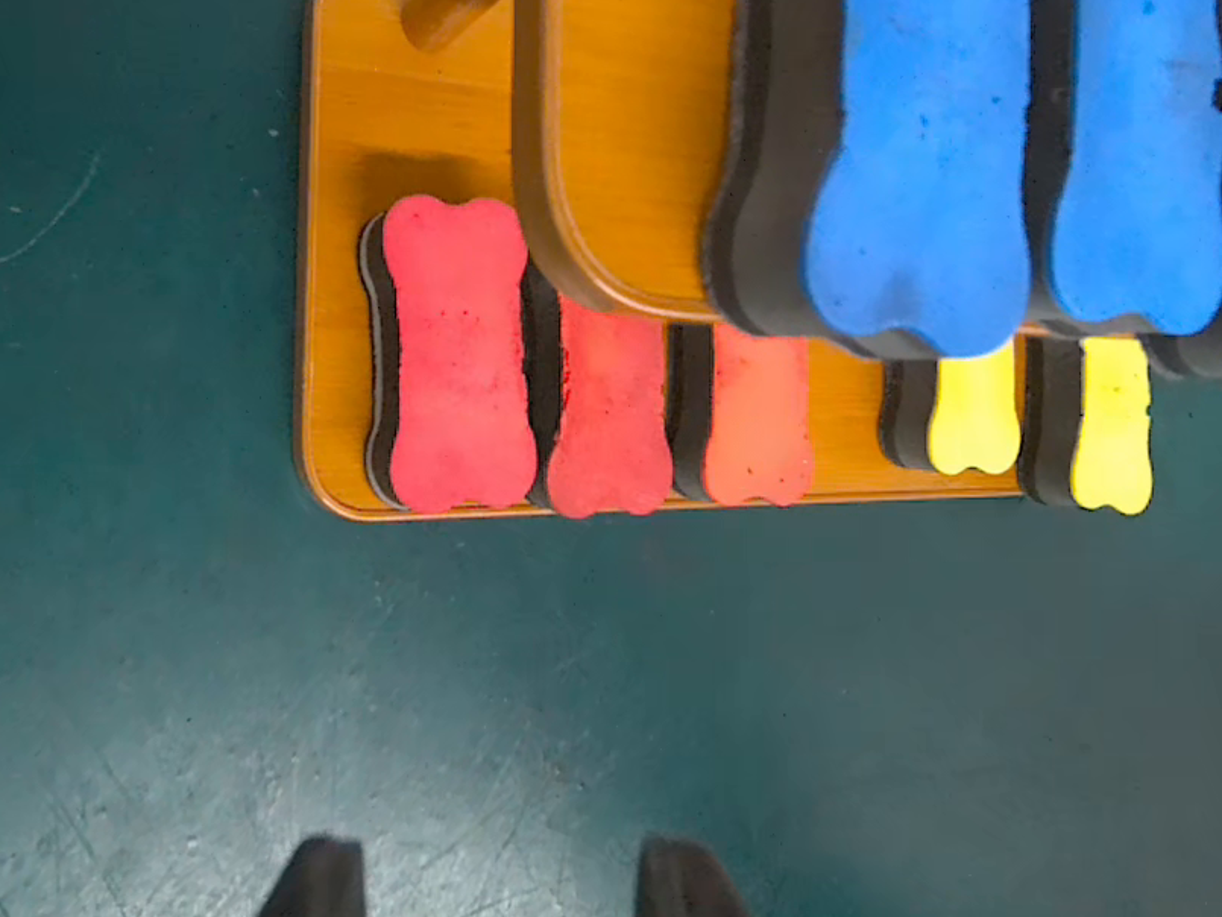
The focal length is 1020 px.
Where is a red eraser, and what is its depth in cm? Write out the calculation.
Pixel: (445, 257)
Edges: (374, 355), (523, 352)
Size in pixels = sqrt((523 - 374)^2 + (355 - 352)^2) = 149 px
Physical size ≈ 3.6 cm
Depth = focal length * physical size / size in pixels = 1020 * 3.6 / 149 = 24.6 cm
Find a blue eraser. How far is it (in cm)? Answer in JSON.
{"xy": [1133, 131], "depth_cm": 14.3}
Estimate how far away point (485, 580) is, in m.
0.272
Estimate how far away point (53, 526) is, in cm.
23.1
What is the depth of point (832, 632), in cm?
31.8
